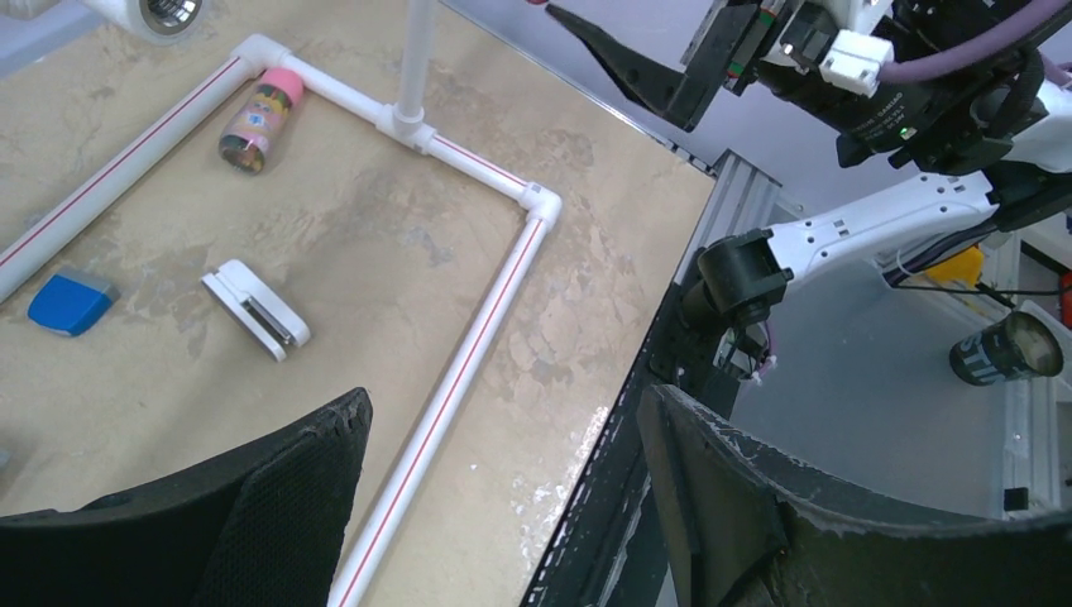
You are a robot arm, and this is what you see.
<question>Checking: how far is the white clip at (239,290) from my camera right now?
1) 23.6 cm 2) 49.0 cm</question>
<answer>2</answer>
<question>Compute the depth of the blue block at (76,296) in camera coordinates.
1) 28.0 cm 2) 45.5 cm 3) 73.9 cm 4) 120.2 cm</question>
<answer>2</answer>
<question>need width of the white clip at (239,290)
1) 7.4 cm 2) 2.6 cm 3) 3.7 cm 4) 5.2 cm</question>
<answer>3</answer>
